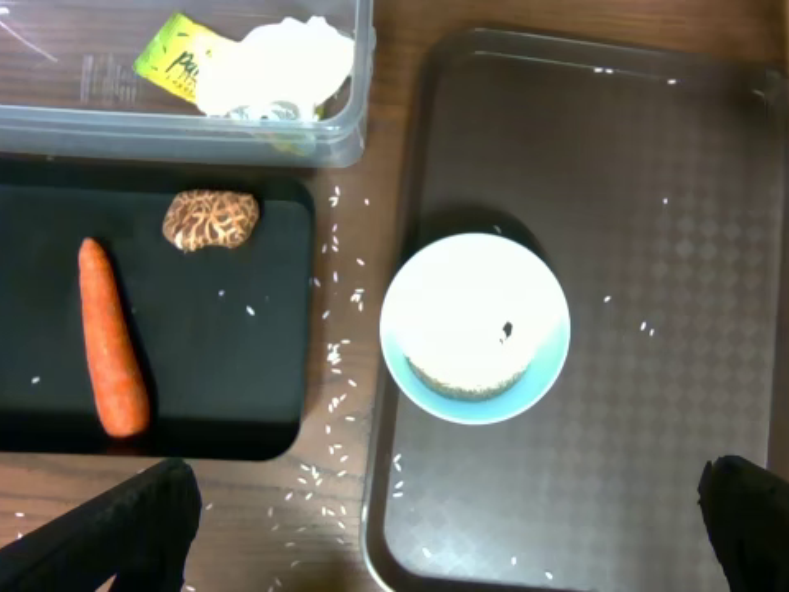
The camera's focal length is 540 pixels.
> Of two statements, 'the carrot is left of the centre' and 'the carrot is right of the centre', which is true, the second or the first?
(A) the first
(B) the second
A
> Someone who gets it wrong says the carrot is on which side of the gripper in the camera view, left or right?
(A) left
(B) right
B
